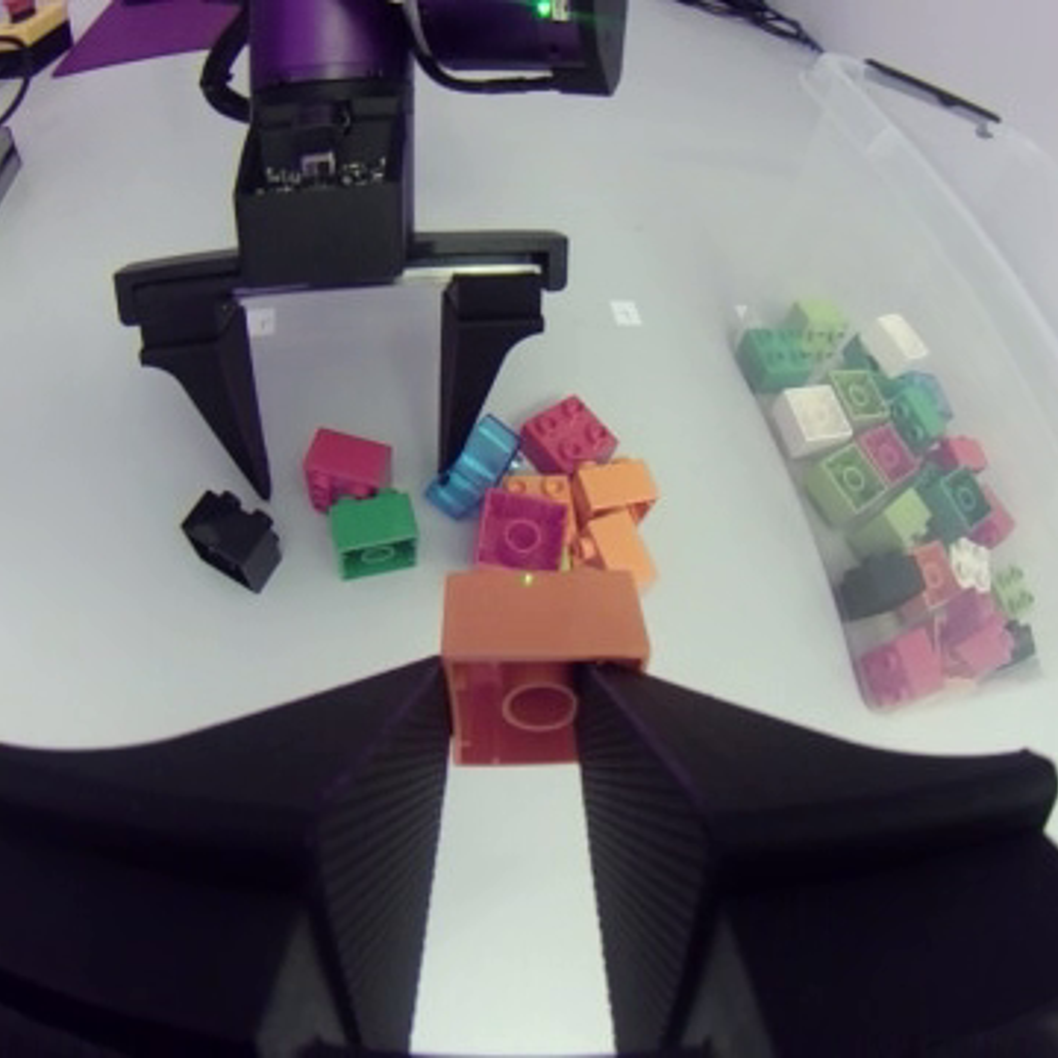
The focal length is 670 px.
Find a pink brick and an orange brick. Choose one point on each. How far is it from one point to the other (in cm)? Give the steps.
Pink brick: pixel (527, 518), depth ≈ 24.9 cm
Orange brick: pixel (612, 483), depth ≈ 27.1 cm
Offset in the image plane ≈ 3.7 cm
Depth offset = 27.1 − 24.9 = 2.2 cm
Straight-line distance = √(offset in the image plane² + depth offset²) = √(3.7² + 2.2²) = 4.3 cm
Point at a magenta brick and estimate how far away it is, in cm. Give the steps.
Location: (351, 459)
Edges: (304, 470), (389, 470)
Size in pixels = 389 − 304 = 85 px
Actual size ≈ 3.4 cm
Depth = focal length × actual size ÷ size in pixels = 670 × 3.4 ÷ 85 = 26.8 cm
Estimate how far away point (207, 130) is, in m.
0.40
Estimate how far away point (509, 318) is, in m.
0.23
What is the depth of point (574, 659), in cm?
9.9
